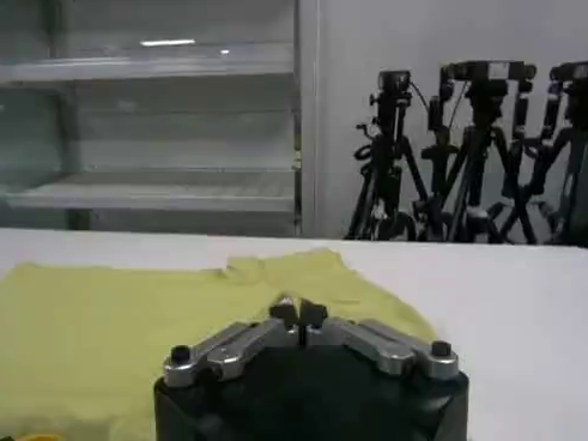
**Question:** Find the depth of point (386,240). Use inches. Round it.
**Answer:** Close to 44 inches.

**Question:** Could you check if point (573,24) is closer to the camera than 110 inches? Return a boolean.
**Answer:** True

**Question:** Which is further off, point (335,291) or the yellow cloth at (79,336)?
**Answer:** Point (335,291) is the farther one.

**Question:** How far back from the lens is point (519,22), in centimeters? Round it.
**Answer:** About 144 centimeters.

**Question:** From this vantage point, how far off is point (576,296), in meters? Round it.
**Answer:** It's about 0.44 meters away.

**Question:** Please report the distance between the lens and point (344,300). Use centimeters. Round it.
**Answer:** It's about 43 centimeters away.

